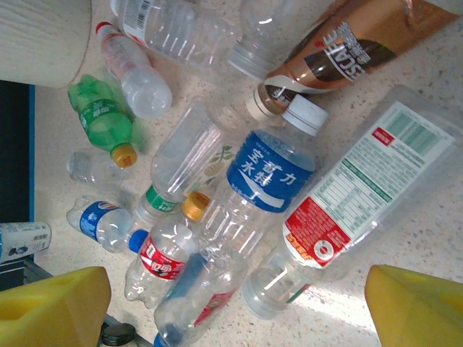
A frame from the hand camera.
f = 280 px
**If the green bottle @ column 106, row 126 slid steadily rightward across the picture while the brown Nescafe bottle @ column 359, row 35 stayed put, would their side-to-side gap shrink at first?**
Yes.

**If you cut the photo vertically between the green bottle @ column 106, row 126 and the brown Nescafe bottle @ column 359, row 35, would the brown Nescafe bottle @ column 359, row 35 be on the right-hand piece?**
Yes.

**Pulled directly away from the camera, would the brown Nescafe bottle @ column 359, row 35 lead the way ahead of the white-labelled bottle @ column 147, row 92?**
No.

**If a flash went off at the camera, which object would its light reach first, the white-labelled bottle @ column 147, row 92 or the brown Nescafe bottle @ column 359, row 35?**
The brown Nescafe bottle.

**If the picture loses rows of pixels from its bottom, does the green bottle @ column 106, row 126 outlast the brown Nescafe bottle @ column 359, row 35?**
No.

